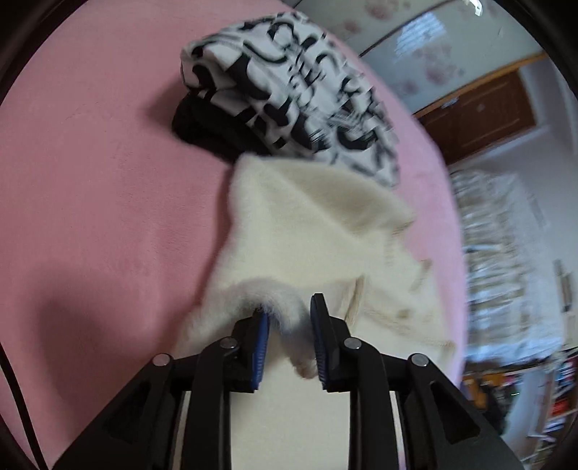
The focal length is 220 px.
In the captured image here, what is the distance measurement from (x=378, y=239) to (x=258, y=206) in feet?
0.631

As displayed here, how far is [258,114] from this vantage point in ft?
0.594

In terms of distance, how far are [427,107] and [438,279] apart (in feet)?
5.587

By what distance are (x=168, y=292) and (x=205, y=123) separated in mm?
164

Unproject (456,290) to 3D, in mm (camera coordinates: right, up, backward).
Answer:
(596, -158, -605)

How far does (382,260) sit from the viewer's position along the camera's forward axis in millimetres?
314

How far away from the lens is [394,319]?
290 millimetres

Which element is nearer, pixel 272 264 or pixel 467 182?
pixel 272 264

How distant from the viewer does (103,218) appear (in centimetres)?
13.9

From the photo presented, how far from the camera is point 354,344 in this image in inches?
3.06

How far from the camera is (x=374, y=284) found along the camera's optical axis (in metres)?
0.288

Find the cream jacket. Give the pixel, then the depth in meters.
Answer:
(307, 224), 0.242 meters

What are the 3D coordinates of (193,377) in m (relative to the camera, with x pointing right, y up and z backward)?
(-0.030, -0.043, -0.058)

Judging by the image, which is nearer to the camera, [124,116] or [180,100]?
[124,116]

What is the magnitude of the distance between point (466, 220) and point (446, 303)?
1.043 meters

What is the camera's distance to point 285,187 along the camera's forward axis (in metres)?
0.226

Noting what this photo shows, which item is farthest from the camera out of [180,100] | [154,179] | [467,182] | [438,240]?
[467,182]

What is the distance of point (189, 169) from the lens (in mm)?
199
